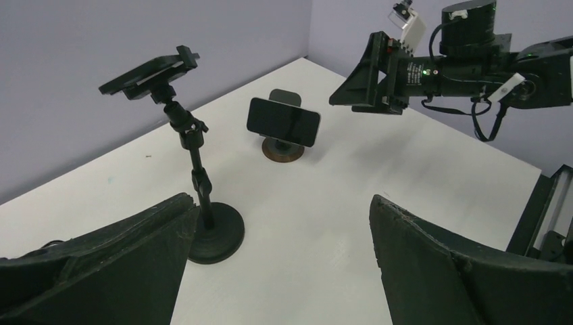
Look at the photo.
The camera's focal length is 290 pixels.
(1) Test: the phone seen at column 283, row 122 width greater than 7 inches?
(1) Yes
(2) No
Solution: 2
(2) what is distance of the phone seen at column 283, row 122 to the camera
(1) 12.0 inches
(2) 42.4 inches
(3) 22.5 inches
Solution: 3
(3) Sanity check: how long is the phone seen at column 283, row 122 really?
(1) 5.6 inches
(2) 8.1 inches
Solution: 1
